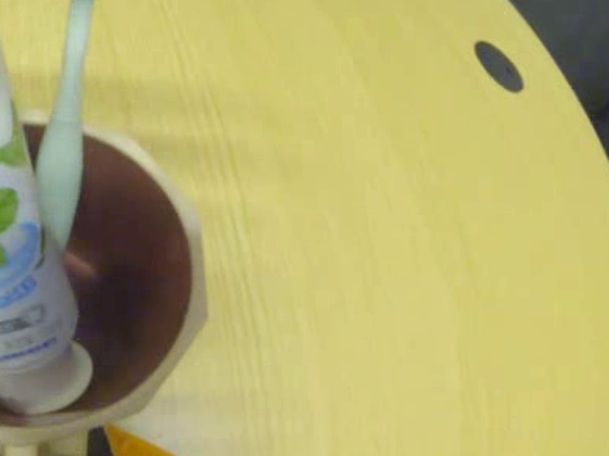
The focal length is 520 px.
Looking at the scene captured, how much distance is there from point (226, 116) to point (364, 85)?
0.334 ft

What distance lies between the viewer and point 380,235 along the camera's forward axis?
9.88 inches

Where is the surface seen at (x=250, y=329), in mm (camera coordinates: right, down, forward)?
(-20, 44, 198)

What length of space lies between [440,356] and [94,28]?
0.245 metres

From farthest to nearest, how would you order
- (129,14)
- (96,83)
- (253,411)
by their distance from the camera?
(129,14)
(96,83)
(253,411)

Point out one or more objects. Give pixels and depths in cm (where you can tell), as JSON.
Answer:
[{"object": "wooden desktop", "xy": [374, 264], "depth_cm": 24.2}, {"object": "single cup", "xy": [138, 276]}]

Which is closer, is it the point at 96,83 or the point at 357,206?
the point at 96,83

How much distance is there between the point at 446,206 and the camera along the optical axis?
0.937 ft

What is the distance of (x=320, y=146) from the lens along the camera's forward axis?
25.6cm

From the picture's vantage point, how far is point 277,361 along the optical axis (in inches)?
7.82

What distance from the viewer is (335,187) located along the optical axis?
0.249 metres

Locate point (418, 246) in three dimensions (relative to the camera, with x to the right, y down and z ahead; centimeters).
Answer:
(6.0, 0.9, 26.1)

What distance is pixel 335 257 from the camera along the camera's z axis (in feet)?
0.761

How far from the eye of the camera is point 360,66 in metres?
0.303

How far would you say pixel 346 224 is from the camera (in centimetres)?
24.3

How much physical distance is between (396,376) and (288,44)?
19.9cm

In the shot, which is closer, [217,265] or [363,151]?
[217,265]

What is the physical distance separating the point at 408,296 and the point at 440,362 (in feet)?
0.130
